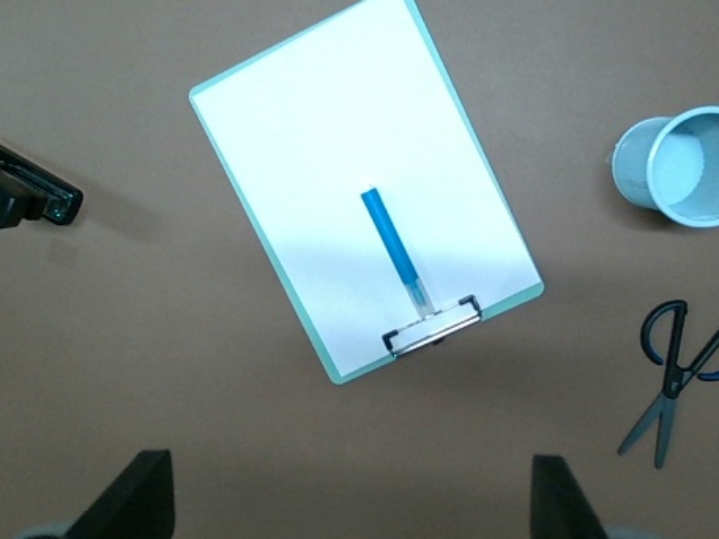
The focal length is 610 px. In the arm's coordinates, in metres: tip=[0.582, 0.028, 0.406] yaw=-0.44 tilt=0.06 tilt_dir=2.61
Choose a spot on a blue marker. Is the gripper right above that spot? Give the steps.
Blue marker: pixel (374, 205)
Where the gripper would land: (408, 265)
Gap right in the image ~ -0.030 m
Gap up in the image ~ 0.054 m
Image right, in the arm's axes = (cos(yaw), sin(yaw)) = (cos(-0.44), sin(-0.44)) = (0.905, -0.426)
Image up, in the arm's axes = (-sin(yaw), cos(yaw)) = (0.426, 0.905)
Move = gap right * image right + gap up * image up = -0.030 * (0.905, -0.426) + 0.054 * (0.426, 0.905) = (-0.004, 0.062) m
Target = tip + move = (0.582, 0.028) + (-0.004, 0.062) = (0.578, 0.090) m
Distance to move = sqrt((-0.004)**2 + 0.062**2) = 0.062 m
Lined up (within 0.02 m)? 0.062 >= 0.02, so no
